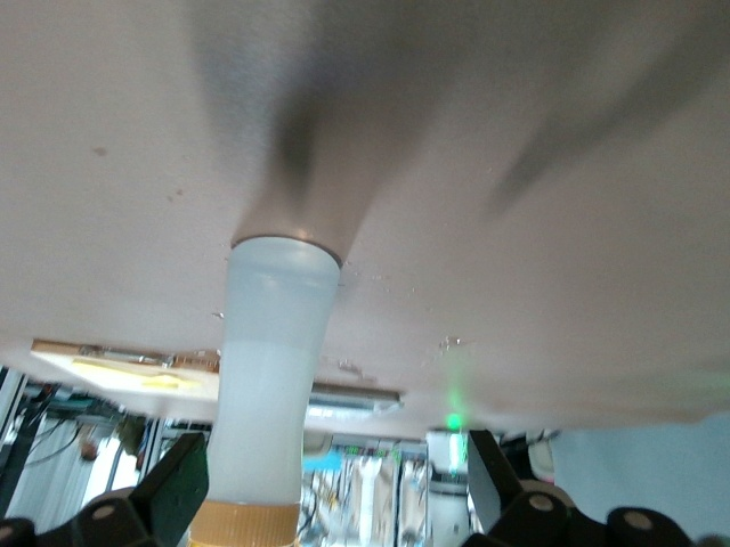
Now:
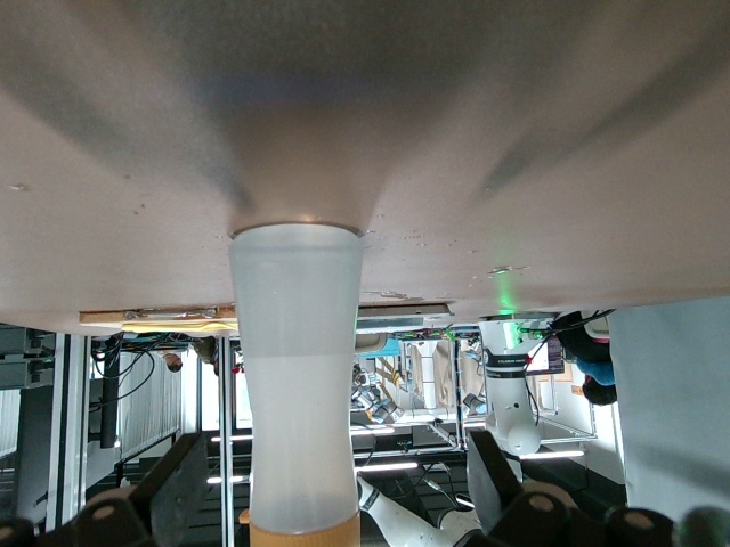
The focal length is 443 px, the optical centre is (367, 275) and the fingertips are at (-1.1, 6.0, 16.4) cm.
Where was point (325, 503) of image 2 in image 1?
[274, 483]
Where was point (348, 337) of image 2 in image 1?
[313, 350]
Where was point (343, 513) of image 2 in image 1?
[287, 497]
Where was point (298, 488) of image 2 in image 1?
[252, 465]
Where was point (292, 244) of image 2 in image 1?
[285, 260]
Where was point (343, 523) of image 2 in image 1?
[285, 506]
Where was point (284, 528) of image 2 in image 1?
[232, 498]
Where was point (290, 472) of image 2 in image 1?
[247, 449]
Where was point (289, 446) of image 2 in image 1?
[250, 424]
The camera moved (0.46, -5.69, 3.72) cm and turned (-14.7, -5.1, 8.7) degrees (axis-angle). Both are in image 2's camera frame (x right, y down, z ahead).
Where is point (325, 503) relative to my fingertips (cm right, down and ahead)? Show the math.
In image 1: (274, 483)
Lens distortion: small
Without the rotation = (274, 483) rotated by (14.7, 5.1, -8.7) degrees = (342, 363)
Shift in y = 363 - 503 = -140 px
Pixels from centre = 363 - 275 = 88 px
Depth = (focal length * move down - pixels from centre * move ahead) / shift = (443 * (-5.69) - 88 * 3.72) / (-140) = (-2520.67 - 327.36) / (-140) = -2848.03 / (-140) = 20.3 cm
Right of the camera = (x - centre x) * depth / focal length = (325 - 367) * 20.3 / 443 = -1.9 cm
Down from the camera = (y - centre y) * depth / focal length = (503 - 275) * 20.3 / 443 = 10.4 cm
Offset = (right, down, depth) - fingertips = (-1.9, 10.4, 20.3) - (-1.1, 6.0, 16.4) = (-0.8, 4.4, 3.9) cm
Between the fingers? no
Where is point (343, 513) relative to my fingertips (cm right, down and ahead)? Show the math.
In image 1: (287, 497)
Lens distortion: small
Without the rotation = (287, 497) rotated by (14.7, 5.1, -8.7) degrees = (355, 373)
Shift in y = 373 - 513 = -140 px
Pixels from centre = 373 - 275 = 98 px
Depth = (focal length * move down - pixels from centre * move ahead) / shift = (443 * (-5.69) - 98 * 3.72) / (-140) = (-2520.67 - 364.56) / (-140) = -2885.23 / (-140) = 20.6 cm
Right of the camera = (x - centre x) * depth / focal length = (343 - 367) * 20.6 / 443 = -1.1 cm
Down from the camera = (y - centre y) * depth / focal length = (513 - 275) * 20.6 / 443 = 11.1 cm
Offset = (right, down, depth) - fingertips = (-1.1, 11.1, 20.6) - (-1.1, 6.0, 16.4) = (0.0, 5.1, 4.2) cm
Between the fingers? no
